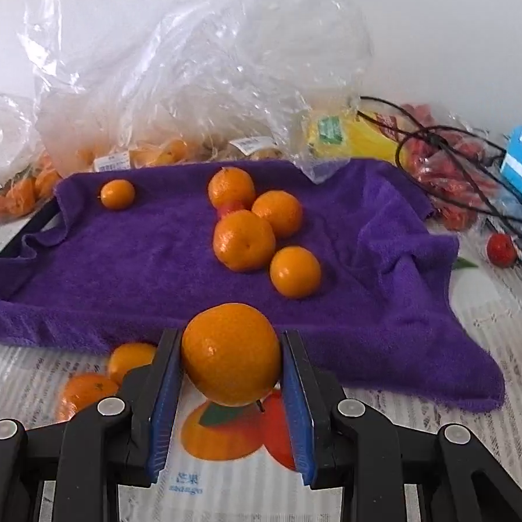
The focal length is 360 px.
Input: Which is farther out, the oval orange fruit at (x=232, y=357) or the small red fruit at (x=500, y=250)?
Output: the small red fruit
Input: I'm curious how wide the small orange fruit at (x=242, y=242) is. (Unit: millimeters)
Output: 43 millimeters
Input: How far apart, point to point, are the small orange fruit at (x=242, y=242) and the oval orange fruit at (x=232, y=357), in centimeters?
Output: 14.7 centimeters
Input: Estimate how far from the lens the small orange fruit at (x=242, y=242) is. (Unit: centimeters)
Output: 24.2 centimeters
